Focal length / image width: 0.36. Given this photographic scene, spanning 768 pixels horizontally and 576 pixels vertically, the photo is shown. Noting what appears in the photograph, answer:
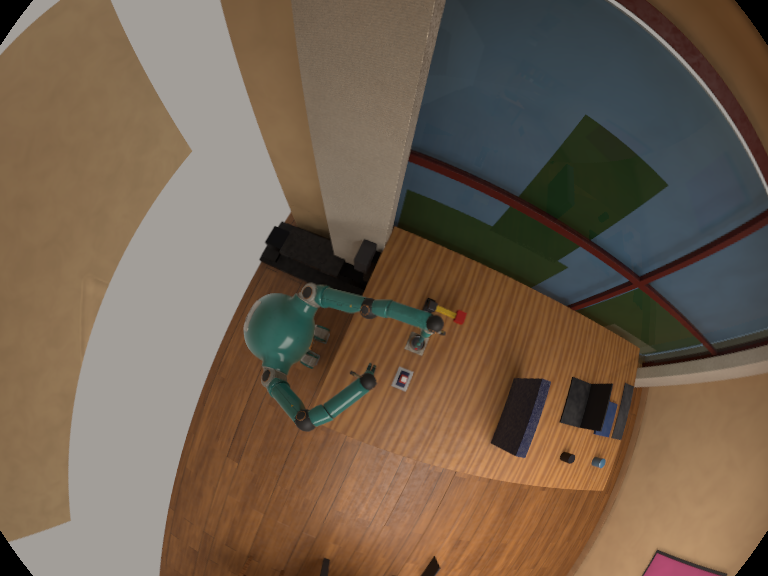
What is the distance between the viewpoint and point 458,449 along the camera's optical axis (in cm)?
139.1

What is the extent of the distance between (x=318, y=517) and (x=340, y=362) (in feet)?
5.556

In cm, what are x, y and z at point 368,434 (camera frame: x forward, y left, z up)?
(138.7, 8.7, -82.3)

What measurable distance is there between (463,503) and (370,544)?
95.5 centimetres

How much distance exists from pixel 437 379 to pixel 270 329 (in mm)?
957

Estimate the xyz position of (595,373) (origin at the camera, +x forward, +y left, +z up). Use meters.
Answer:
(1.579, -1.612, -0.652)

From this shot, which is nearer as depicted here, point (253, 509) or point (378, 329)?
point (378, 329)

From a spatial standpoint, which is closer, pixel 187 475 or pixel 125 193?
pixel 187 475

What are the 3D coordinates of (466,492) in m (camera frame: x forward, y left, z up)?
(1.953, -0.761, -1.886)

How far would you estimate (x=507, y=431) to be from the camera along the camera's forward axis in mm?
1308

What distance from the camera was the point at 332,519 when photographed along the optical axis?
179.8cm

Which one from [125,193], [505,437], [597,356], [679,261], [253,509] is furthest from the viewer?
[125,193]

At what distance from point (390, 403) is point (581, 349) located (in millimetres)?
1448

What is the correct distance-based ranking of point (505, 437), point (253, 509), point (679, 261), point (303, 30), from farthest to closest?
point (253, 509) > point (505, 437) > point (679, 261) > point (303, 30)

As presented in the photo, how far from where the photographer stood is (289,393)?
1.064 meters

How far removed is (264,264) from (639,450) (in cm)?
492.9

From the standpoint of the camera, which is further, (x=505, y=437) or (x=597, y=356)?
(x=597, y=356)

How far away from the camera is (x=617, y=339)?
1.672 m

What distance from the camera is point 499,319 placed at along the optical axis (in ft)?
5.370

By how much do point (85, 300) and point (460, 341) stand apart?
13.012 feet

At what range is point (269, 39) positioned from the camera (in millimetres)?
731

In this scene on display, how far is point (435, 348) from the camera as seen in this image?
5.104ft

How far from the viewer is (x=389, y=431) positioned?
1400mm
